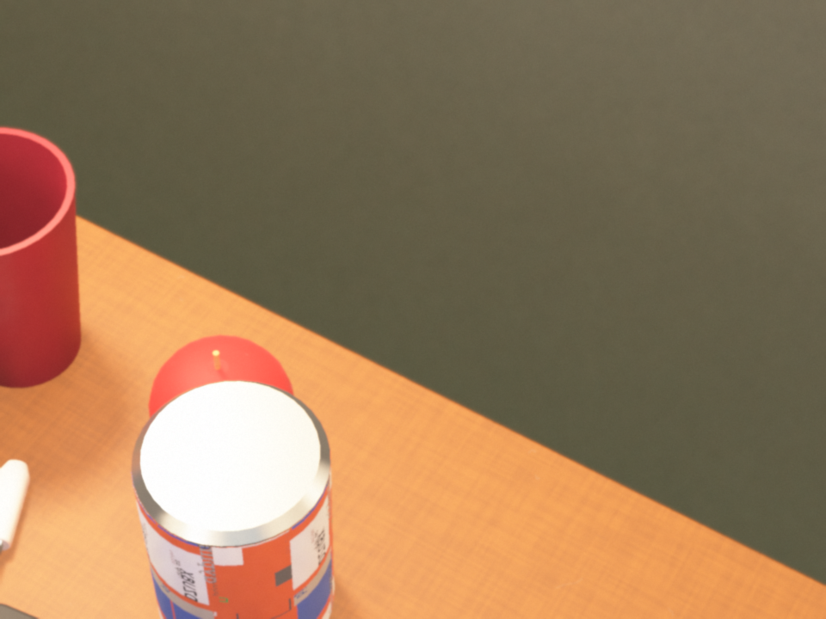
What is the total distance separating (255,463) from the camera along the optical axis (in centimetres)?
58.5

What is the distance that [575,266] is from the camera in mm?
1172

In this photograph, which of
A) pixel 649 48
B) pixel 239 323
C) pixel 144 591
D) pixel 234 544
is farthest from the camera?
pixel 649 48

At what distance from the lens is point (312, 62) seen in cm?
117.1

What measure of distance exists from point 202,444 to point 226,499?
2.6 centimetres

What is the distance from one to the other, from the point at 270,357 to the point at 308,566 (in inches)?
4.66

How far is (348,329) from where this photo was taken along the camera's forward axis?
1.395 metres

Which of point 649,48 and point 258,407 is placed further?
point 649,48

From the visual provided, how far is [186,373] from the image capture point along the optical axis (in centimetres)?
67.5

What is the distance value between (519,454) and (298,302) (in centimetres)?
70.6

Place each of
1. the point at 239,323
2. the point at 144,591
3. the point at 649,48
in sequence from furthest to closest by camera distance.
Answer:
the point at 649,48 > the point at 239,323 > the point at 144,591

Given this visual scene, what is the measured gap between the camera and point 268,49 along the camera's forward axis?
3.896 ft

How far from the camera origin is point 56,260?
67.8 centimetres

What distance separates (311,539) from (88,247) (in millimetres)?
263

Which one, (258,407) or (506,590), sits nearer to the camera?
(258,407)

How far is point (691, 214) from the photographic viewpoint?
107.1 cm

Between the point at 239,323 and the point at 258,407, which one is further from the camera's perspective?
the point at 239,323

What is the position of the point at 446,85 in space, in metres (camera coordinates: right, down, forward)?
(0.023, -0.157, 1.112)

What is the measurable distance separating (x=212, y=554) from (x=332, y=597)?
0.334ft

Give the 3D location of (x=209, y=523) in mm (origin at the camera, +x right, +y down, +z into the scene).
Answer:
(-73, 77, 568)

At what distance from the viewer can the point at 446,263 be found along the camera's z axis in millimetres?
1254

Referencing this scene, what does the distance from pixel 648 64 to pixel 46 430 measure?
468 millimetres

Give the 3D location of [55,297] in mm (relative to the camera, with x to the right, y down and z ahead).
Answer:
(-157, -5, 697)
